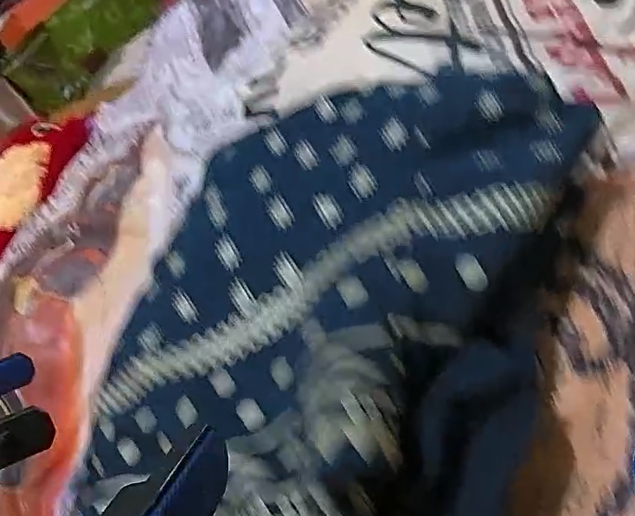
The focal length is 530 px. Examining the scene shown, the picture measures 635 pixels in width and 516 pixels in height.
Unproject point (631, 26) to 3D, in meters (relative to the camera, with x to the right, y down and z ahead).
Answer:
(0.208, -0.165, 0.296)

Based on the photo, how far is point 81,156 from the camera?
641 mm

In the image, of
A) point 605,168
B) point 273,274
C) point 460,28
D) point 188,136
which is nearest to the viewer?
point 273,274

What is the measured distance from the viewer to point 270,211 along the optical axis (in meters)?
0.23

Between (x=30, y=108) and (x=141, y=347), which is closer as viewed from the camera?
(x=141, y=347)

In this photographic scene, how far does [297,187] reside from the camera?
0.761ft

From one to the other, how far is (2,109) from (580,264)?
2.01 m

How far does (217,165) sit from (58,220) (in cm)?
40.6

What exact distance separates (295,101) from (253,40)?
25.9 cm

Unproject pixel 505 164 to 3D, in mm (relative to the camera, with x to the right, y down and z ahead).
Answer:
(72, -37, 195)

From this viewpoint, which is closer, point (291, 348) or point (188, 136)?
point (291, 348)

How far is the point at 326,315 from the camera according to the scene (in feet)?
0.61

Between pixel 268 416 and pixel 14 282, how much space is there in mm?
463

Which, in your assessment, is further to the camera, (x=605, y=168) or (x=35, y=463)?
(x=35, y=463)

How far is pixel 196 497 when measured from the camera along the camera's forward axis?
9.5 cm

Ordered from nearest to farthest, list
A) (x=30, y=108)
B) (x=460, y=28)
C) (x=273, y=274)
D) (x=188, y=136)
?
(x=273, y=274), (x=460, y=28), (x=188, y=136), (x=30, y=108)

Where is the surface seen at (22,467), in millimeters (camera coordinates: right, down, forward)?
(-308, 199, 446)

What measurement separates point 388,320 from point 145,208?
1.337 ft

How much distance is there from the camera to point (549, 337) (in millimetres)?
210

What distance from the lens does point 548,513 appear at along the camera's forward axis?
6.56 inches

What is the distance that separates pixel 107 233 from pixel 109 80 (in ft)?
2.35

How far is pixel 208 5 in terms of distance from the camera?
0.66m

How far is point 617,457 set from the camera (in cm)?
16.2
